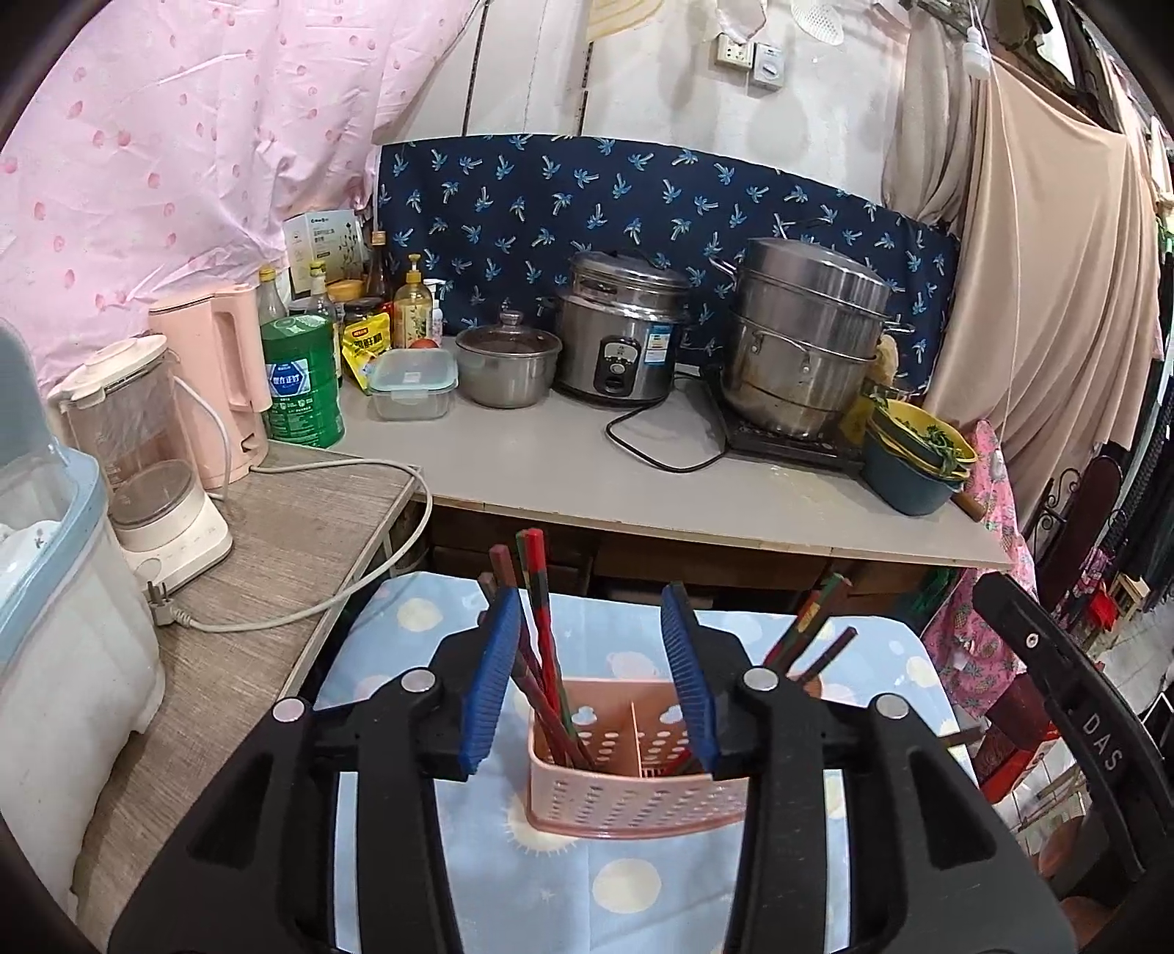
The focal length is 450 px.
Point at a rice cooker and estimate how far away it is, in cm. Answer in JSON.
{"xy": [621, 319], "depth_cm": 72.6}
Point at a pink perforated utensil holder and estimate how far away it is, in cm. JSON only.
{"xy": [682, 809], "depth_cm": 23.1}
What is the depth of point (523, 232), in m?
0.912
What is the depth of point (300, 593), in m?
0.346
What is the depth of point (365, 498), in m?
0.476
